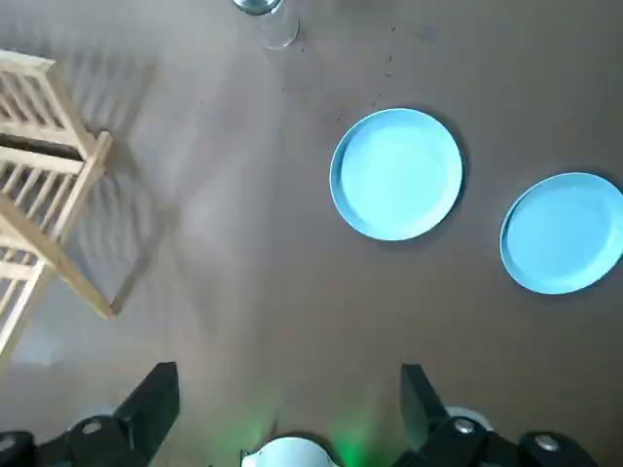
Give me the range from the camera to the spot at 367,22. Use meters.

Approximately 0.491 meters.

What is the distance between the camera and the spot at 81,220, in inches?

22.6 inches or so.

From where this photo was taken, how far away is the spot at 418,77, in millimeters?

I'd estimate 508 millimeters.

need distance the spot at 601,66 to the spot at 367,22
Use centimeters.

Roughly 31.7 centimeters in a straight line.

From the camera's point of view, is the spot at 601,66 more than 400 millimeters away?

Yep

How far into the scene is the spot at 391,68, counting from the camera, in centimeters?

That's 50.6 centimeters.

